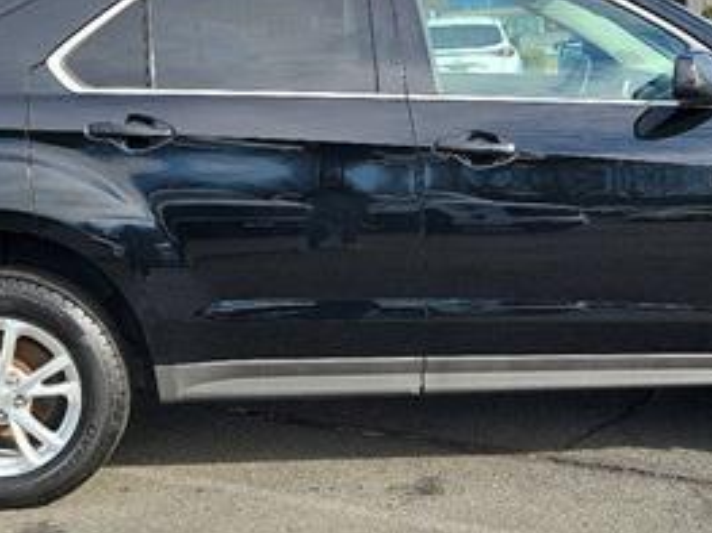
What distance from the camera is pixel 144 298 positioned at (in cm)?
373

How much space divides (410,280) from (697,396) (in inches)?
64.0

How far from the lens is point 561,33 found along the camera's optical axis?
3.77 m

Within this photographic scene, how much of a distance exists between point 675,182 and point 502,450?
3.86ft

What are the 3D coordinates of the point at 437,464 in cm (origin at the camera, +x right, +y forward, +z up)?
(29, 407, -69)

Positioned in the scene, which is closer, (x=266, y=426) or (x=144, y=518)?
(x=144, y=518)

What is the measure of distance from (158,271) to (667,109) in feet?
5.56

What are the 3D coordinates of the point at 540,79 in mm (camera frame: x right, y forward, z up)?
(599, 3727, 607)

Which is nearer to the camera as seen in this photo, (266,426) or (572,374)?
(572,374)

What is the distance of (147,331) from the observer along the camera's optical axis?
12.3ft

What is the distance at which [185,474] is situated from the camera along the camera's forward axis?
13.4 feet

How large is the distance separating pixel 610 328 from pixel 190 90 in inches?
61.0

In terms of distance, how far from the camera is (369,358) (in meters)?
3.78

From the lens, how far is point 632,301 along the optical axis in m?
3.72

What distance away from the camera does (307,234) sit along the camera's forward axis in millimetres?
3671

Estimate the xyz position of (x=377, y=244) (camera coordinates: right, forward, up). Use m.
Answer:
(0.07, 3.67, 0.07)

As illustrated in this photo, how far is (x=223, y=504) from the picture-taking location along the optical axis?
3.82 metres

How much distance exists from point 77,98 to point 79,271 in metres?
0.56

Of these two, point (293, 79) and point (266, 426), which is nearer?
point (293, 79)

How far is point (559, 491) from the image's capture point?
3788 mm

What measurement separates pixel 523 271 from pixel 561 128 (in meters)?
0.47
